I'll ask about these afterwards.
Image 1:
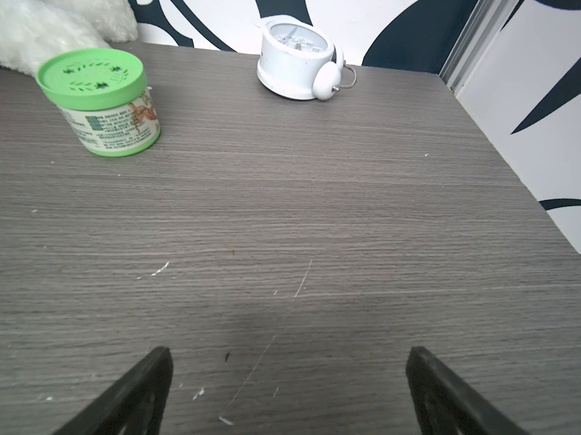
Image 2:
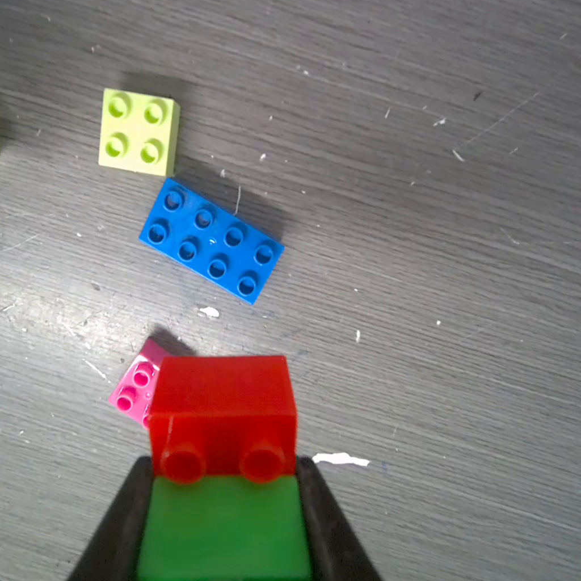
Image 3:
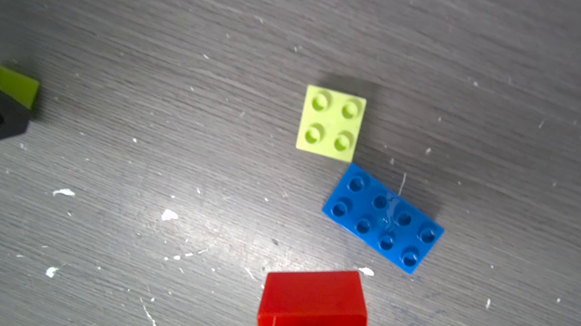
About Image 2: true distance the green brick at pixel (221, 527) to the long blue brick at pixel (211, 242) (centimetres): 12.1
